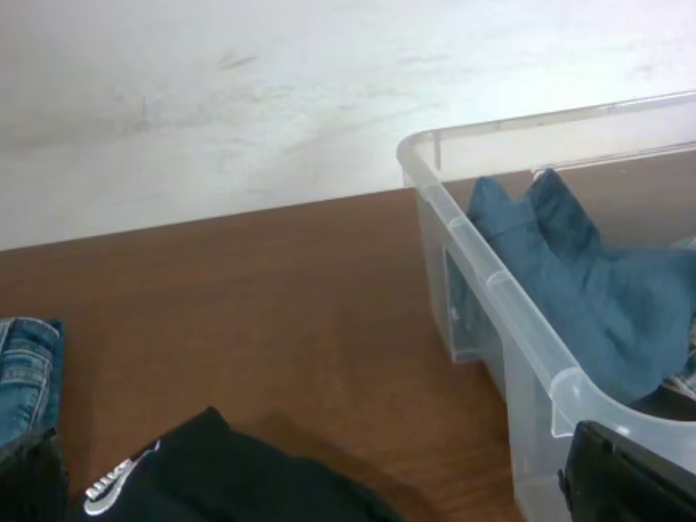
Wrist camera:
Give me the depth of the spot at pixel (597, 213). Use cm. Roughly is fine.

38 cm

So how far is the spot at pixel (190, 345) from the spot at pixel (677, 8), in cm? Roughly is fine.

61 cm

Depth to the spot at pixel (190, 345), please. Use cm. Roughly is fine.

41 cm

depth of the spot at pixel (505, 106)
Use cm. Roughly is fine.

61 cm

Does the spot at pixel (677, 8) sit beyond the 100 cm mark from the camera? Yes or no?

No

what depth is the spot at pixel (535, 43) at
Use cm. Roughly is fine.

58 cm

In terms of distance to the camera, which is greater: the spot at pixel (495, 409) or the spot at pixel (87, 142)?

The spot at pixel (87, 142)

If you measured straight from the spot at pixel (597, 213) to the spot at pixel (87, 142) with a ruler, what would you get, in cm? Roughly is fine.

52 cm

